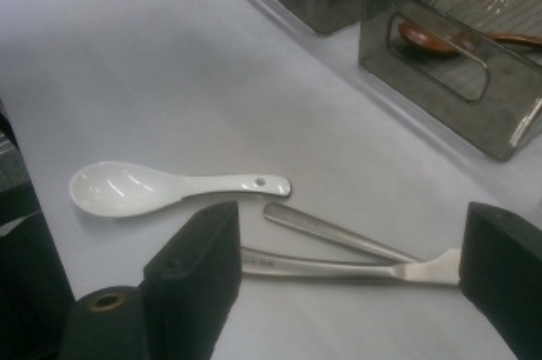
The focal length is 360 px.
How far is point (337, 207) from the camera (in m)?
0.236
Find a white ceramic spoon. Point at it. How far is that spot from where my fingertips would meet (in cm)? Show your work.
Where the fingertips would meet: pixel (346, 221), depth ≈ 11.2 cm
White ceramic spoon: pixel (119, 189), depth ≈ 22.8 cm
Forward = object depth - fingertip depth = 22.8 - 11.2 = 11.6 cm
Right of the fingertips ≈ -13.4 cm
Down from the fingertips ≈ -1.4 cm
Distance = √(forward² + right² + down²) = √(11.6² + (-13.4)² + (-1.4)²) = 17.8 cm
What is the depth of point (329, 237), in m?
0.221
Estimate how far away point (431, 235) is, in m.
0.223
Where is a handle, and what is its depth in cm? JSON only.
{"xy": [291, 217], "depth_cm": 22.9}
